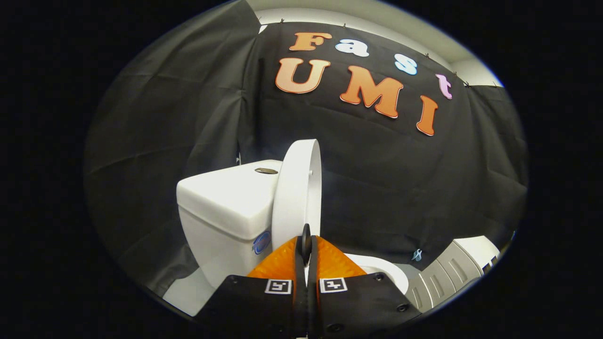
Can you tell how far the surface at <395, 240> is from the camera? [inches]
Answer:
38.1 inches
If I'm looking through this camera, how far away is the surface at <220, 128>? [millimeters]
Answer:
817 millimeters
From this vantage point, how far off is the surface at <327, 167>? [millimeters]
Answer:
946 millimeters
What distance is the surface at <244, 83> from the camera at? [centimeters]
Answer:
84.9 centimeters
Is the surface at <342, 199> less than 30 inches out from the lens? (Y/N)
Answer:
N
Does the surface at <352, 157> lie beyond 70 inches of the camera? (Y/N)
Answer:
N
